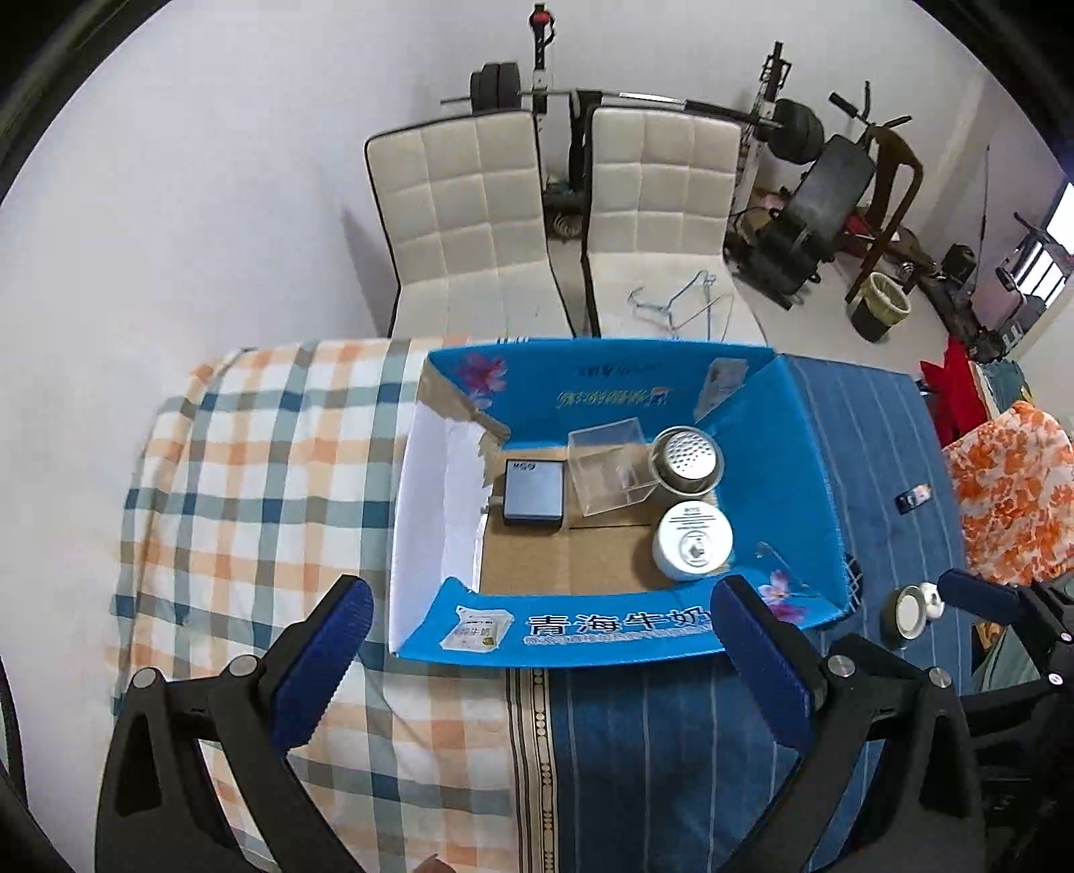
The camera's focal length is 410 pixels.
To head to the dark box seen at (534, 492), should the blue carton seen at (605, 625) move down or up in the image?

Up.

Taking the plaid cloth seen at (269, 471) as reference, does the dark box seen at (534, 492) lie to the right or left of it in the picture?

Right.

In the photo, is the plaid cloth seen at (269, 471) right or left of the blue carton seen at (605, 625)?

Left.

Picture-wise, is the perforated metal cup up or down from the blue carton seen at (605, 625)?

Up.

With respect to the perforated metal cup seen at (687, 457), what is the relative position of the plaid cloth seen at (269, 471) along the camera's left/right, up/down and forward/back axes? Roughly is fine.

Left 45 centimeters, down 2 centimeters, forward 7 centimeters.

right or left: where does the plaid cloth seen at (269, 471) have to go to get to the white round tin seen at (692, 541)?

Right.

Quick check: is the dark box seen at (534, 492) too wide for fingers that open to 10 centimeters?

No.

